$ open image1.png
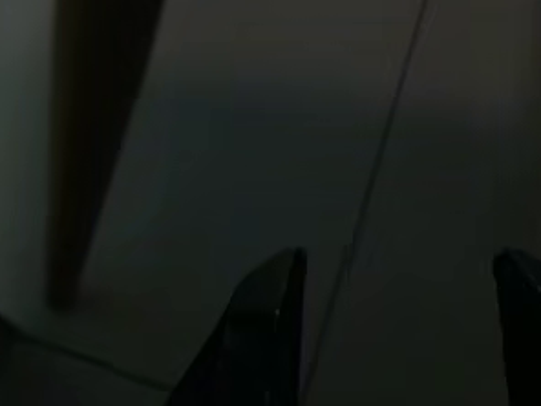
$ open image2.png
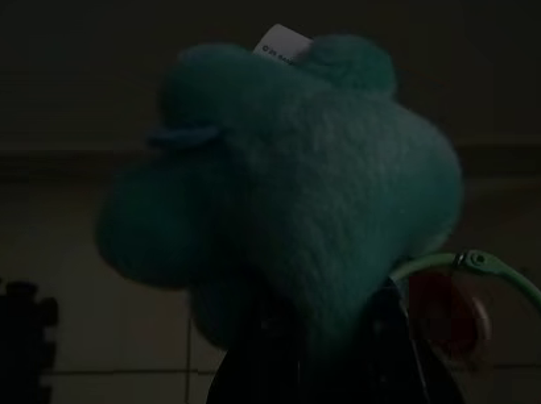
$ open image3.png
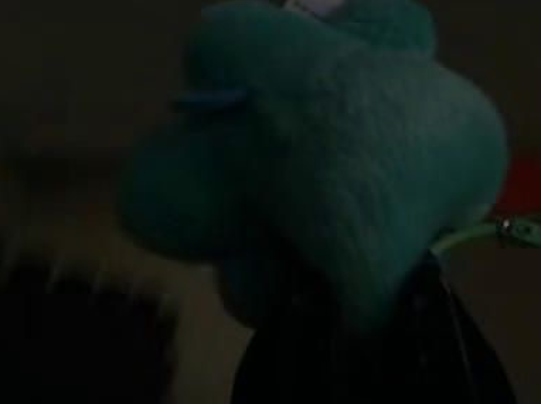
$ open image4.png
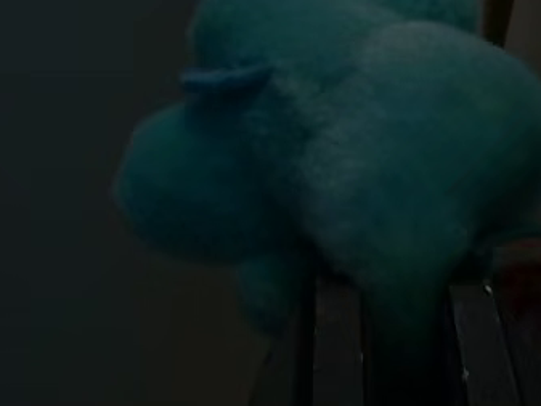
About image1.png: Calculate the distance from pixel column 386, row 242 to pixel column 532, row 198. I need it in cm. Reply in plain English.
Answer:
It's about 18.1 centimeters.
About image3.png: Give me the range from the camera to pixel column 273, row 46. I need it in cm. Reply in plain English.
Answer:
I'd estimate 10.4 centimeters.
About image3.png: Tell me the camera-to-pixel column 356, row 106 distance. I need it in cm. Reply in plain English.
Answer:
8.8 centimeters.
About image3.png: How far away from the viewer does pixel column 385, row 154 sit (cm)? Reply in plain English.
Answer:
Somewhere near 8.4 centimeters.
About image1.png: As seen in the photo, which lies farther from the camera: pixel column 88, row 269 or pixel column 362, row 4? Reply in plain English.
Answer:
Pixel column 362, row 4.
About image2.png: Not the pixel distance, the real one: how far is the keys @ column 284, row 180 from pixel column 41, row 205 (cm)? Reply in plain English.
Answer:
Just about 77.7 centimeters.
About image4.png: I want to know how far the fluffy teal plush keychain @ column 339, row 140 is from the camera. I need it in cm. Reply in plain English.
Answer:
About 9.1 centimeters from the camera.
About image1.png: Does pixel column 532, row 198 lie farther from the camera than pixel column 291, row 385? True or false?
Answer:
true
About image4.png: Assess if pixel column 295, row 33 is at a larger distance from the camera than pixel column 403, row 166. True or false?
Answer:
true
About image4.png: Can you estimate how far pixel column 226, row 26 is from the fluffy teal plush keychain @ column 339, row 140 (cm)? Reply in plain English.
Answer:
Just about 3.8 centimeters.
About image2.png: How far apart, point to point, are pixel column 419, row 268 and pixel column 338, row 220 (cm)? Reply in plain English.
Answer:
About 2.7 centimeters.
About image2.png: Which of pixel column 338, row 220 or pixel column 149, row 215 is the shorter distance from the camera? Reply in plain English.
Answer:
Pixel column 338, row 220 is in front.
